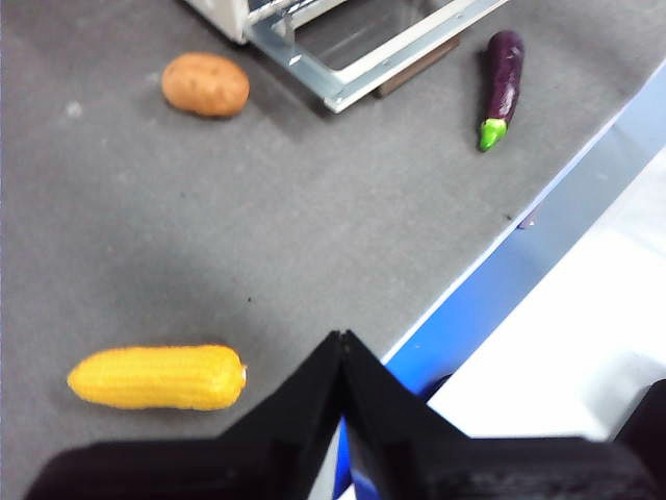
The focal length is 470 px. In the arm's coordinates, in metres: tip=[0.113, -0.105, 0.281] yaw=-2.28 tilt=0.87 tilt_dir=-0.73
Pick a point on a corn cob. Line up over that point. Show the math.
Corn cob: at (159, 376)
Spot straight below the gripper: (335, 467)
Gap right in the image ≈ -0.130 m
Gap up in the image ≈ 0.058 m
Image right, in the arm's axes = (cos(yaw), sin(yaw)) = (cos(-2.28), sin(-2.28)) = (-0.651, -0.759)
Image up, in the arm's axes = (-sin(yaw), cos(yaw)) = (0.759, -0.651)
Move = gap right × image right + gap up × image up = -0.130 × (-0.651, -0.759) + 0.058 × (0.759, -0.651) = (0.129, 0.061) m
Goal = tip + move = (0.113, -0.105) + (0.129, 0.061) = (0.242, -0.044) m
Length of the move = √(0.129² + 0.061²) = 0.143 m
Already lined up (within 0.02 m)? 0.143 ≥ 0.02, so no
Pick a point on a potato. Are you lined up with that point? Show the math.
Potato: at (206, 84)
Spot straight below the gripper: (335, 467)
Gap right in the image ≈ -0.130 m
Gap up in the image ≈ 0.348 m
Image right, in the arm's axes = (cos(yaw), sin(yaw)) = (cos(-2.28), sin(-2.28)) = (-0.651, -0.759)
Image up, in the arm's axes = (-sin(yaw), cos(yaw)) = (0.759, -0.651)
Move = gap right × image right + gap up × image up = -0.130 × (-0.651, -0.759) + 0.348 × (0.759, -0.651) = (0.349, -0.128) m
Goal = tip + move = (0.113, -0.105) + (0.349, -0.128) = (0.462, -0.233) m
Length of the move = √(0.349² + (-0.128)²) = 0.372 m
Lined up (within 0.02 m)? 0.372 ≥ 0.02, so no
